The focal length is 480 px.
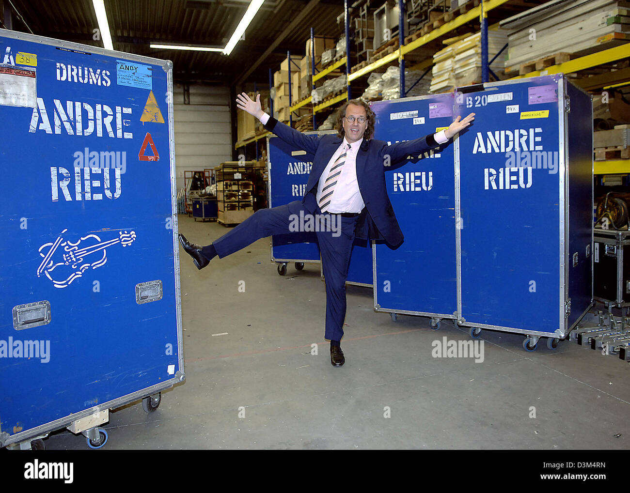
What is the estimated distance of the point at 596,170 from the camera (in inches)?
207

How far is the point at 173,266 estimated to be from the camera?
2.98 meters

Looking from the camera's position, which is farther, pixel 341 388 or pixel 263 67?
pixel 263 67

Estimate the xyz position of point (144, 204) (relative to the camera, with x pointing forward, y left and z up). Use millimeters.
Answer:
(2770, 988, 242)

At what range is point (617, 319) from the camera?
4.66m

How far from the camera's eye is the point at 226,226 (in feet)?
51.4

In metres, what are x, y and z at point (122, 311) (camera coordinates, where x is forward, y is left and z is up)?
(2.73, 1.10, -0.37)

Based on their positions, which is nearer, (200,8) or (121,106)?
(121,106)

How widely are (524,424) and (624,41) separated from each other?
394 cm

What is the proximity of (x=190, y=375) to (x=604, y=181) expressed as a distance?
6.92m

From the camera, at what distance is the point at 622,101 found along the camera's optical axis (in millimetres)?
5801

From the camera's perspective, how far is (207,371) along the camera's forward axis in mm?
3803

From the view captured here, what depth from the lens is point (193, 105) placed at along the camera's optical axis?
23938 mm

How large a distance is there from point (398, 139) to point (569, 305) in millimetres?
2154

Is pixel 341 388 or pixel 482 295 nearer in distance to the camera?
pixel 341 388

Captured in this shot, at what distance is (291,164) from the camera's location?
24.3ft

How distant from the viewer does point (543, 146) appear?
12.9 feet

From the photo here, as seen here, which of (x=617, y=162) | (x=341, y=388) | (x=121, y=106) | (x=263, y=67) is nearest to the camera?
(x=121, y=106)

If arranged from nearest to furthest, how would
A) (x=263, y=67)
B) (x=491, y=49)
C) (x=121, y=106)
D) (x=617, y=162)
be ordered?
(x=121, y=106)
(x=617, y=162)
(x=491, y=49)
(x=263, y=67)

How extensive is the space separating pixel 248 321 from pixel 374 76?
18.4ft

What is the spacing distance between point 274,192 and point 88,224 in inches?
207

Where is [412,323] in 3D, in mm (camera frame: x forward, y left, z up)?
(5023, -1024, -811)

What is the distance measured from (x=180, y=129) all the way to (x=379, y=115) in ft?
68.3
